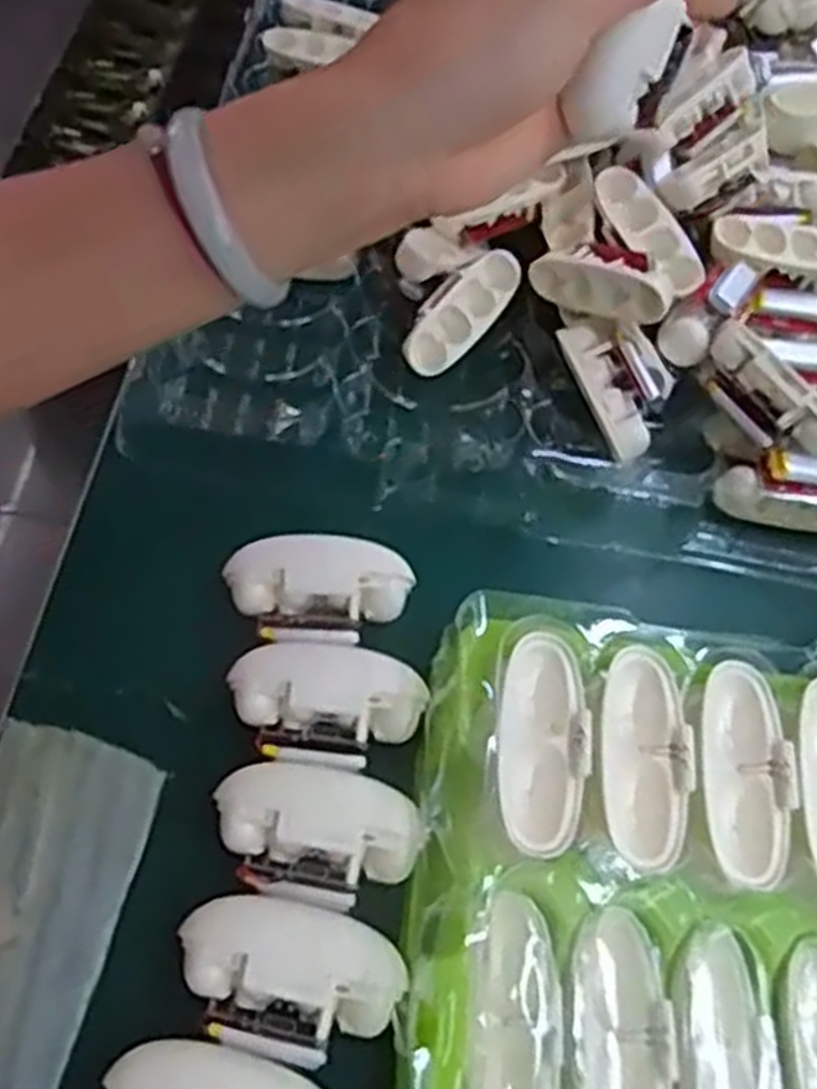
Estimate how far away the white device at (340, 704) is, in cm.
33.0
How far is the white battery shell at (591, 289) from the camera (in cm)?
40.3
